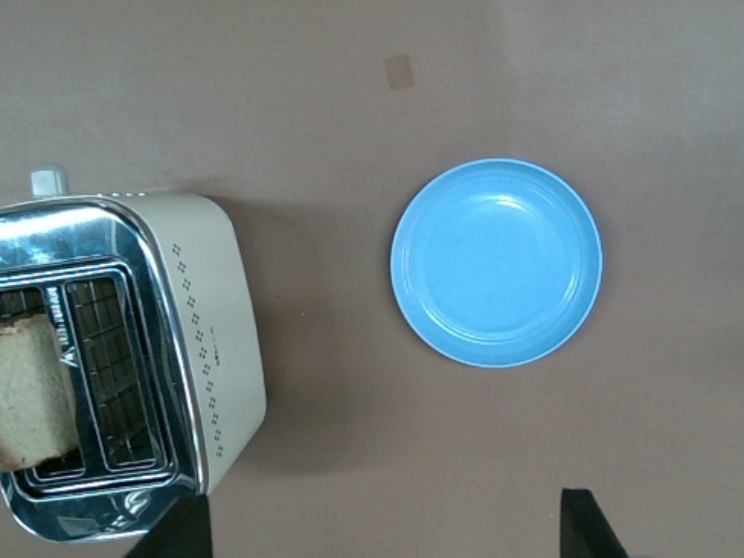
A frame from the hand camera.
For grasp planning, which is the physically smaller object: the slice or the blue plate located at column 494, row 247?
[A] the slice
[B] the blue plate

A

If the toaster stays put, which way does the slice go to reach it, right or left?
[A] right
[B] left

A

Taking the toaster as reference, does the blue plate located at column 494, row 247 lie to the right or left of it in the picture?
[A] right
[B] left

A

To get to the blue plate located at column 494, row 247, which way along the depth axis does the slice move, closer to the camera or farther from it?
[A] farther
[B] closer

A

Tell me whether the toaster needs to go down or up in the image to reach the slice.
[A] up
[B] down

B

